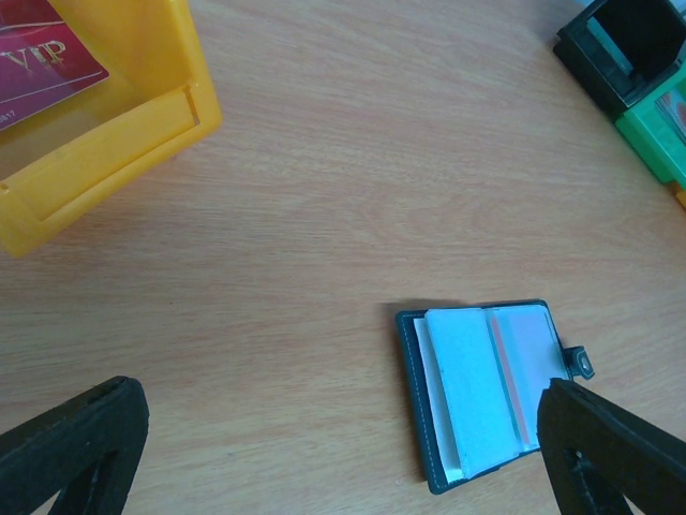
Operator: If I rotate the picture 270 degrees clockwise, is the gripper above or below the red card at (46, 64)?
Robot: above
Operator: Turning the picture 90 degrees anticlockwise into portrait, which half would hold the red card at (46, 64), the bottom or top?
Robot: bottom
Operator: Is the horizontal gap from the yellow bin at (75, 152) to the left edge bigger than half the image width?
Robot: no
